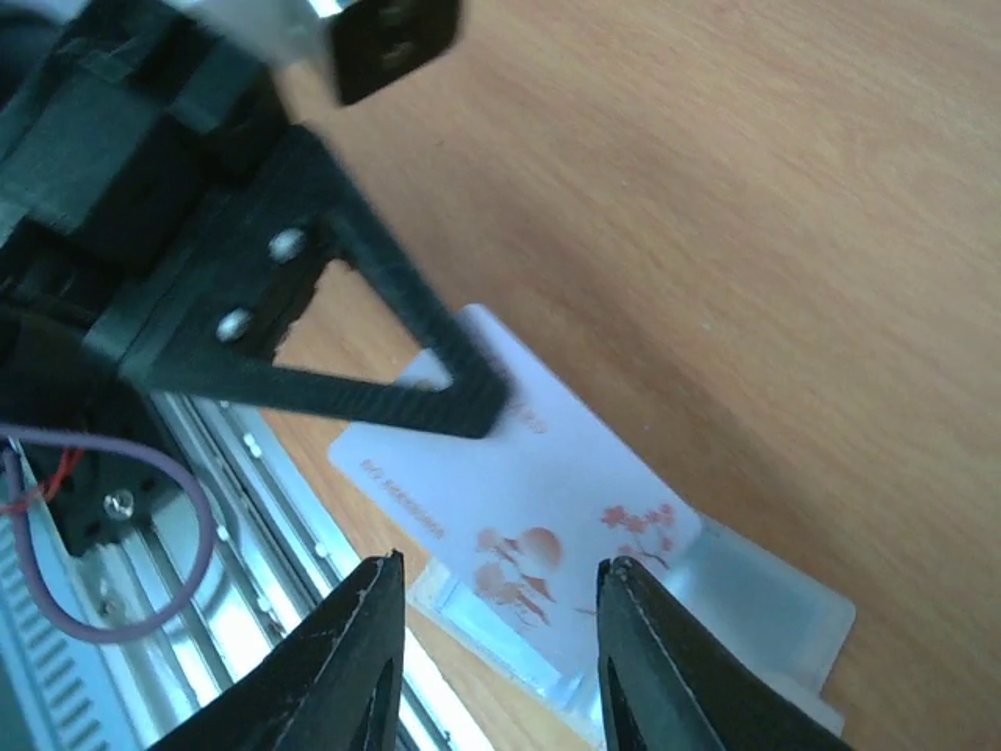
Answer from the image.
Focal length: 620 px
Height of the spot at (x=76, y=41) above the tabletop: 22.7 centimeters
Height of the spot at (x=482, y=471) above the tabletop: 13.6 centimeters
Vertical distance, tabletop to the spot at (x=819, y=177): 0.0 centimeters
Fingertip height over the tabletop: 18.5 centimeters
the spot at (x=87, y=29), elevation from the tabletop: 22.7 centimeters
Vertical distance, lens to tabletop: 28.5 centimeters
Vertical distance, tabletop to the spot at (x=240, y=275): 18.7 centimeters
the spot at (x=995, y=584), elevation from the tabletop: 0.0 centimeters
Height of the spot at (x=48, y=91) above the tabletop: 22.5 centimeters
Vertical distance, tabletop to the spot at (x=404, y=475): 14.2 centimeters
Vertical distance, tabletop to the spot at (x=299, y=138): 19.3 centimeters
